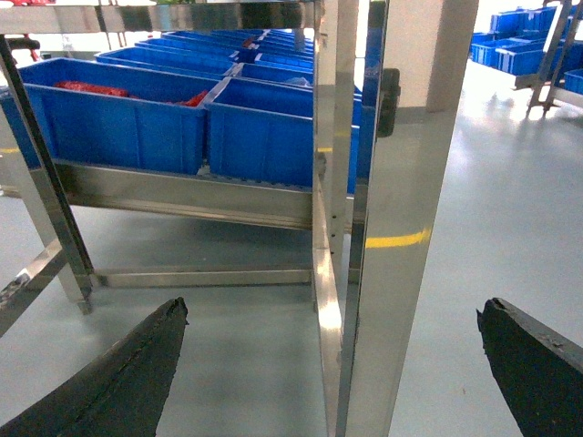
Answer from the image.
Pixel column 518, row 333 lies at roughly 83 mm from the camera.
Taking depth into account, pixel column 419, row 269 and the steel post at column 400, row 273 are 11 mm apart.
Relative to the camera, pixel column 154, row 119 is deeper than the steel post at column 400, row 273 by 606 mm.
